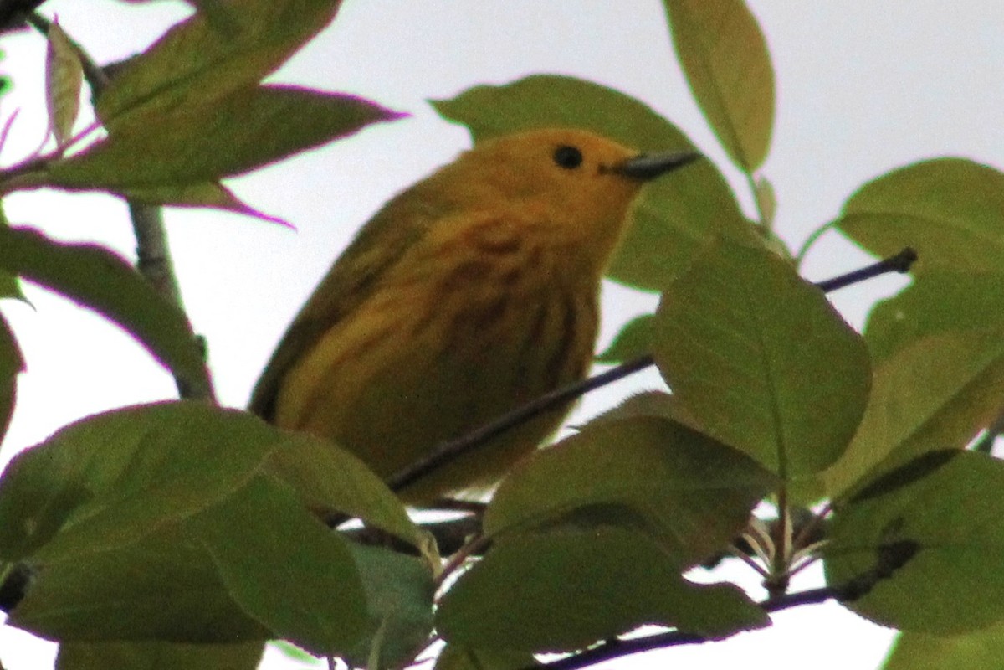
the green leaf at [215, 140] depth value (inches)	11.9
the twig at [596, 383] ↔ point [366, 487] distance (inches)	1.7
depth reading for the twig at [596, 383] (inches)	13.3
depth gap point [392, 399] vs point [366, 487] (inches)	7.1
